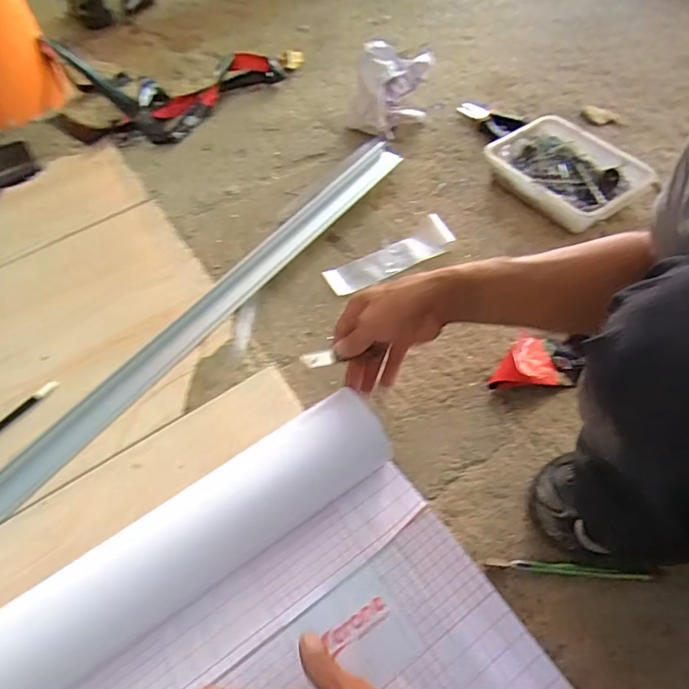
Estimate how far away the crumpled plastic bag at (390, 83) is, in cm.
90.2
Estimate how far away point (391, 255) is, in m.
0.714
